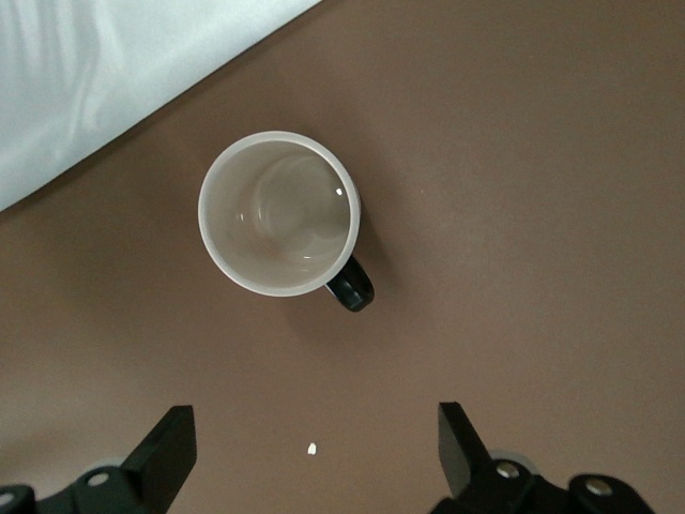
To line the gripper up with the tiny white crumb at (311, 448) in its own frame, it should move 1.6cm left and 12.1cm down.
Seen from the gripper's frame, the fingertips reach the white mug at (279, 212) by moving 3.9cm left, 7.7cm up and 17.2cm forward.
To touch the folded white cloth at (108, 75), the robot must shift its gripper 17.4cm left, 18.4cm up and 18.4cm forward.
